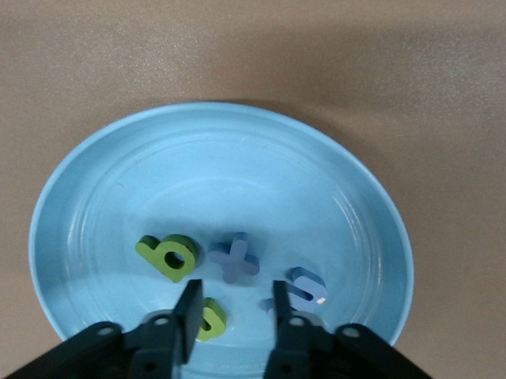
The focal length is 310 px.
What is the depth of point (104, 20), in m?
0.137
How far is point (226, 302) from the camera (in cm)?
18.8
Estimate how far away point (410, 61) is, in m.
0.138
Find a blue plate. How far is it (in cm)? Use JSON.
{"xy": [237, 158], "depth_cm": 15.1}
